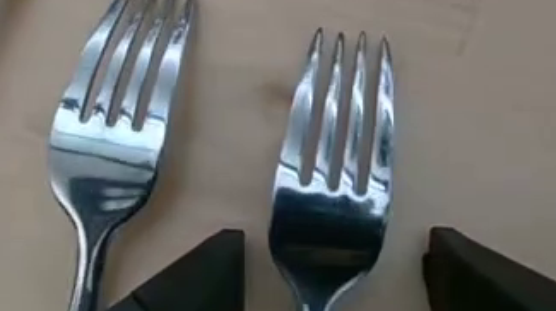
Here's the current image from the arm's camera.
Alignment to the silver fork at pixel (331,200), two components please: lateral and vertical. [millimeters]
2 millimeters to the left / 13 millimeters up
